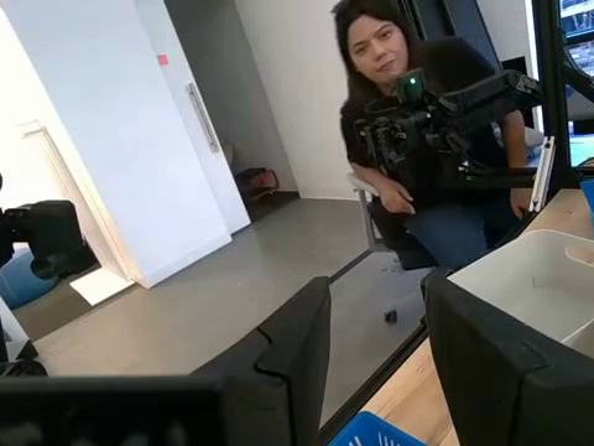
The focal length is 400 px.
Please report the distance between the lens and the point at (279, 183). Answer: 380.0 cm.
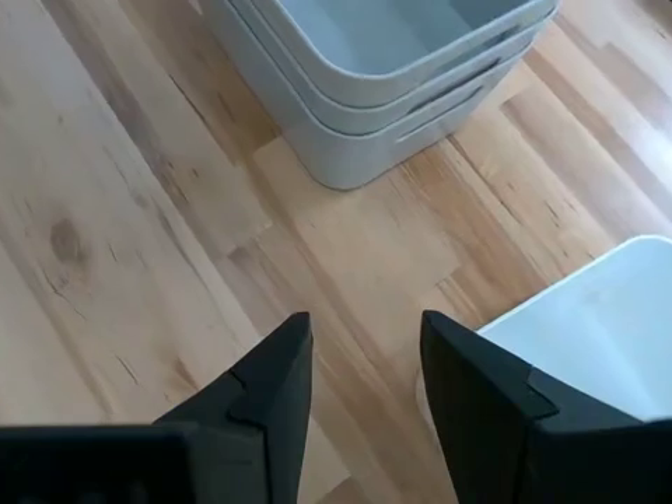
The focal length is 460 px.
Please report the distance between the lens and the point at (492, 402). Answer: 7.0 cm.
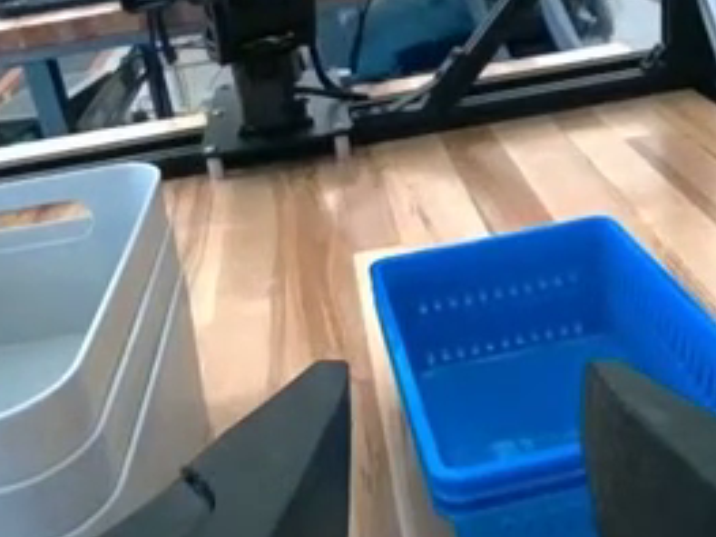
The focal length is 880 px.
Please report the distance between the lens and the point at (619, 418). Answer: 9.1 cm.
